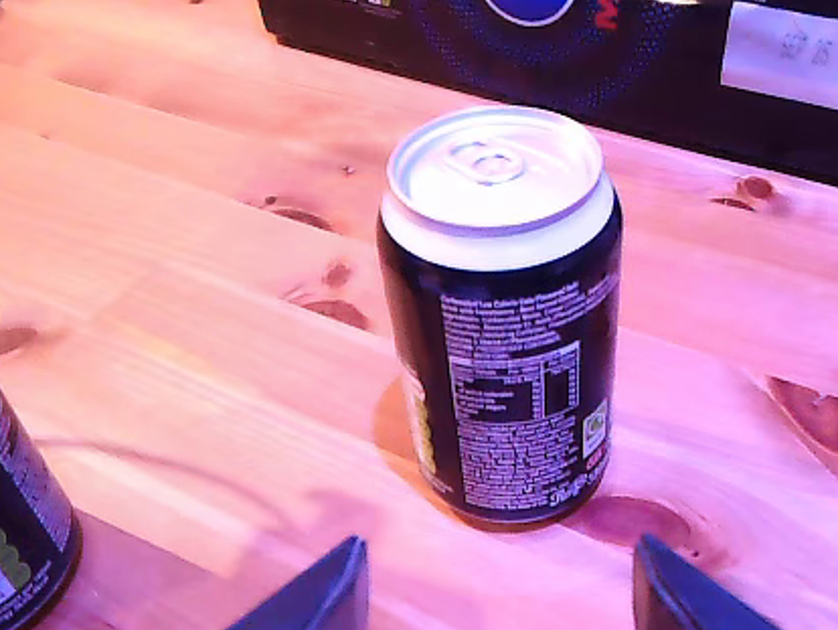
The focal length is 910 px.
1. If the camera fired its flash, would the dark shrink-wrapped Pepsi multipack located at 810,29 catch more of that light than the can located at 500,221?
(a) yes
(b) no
b
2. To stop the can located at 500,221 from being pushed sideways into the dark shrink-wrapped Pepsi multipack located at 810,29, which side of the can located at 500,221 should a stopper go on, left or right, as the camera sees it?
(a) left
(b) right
b
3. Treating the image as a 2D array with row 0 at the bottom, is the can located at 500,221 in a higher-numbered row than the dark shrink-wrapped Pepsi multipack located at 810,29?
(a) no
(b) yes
a
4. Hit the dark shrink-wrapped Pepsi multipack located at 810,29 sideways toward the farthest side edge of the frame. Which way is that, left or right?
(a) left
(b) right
a
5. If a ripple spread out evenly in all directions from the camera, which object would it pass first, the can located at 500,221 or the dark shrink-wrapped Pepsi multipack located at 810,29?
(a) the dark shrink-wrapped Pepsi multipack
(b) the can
b
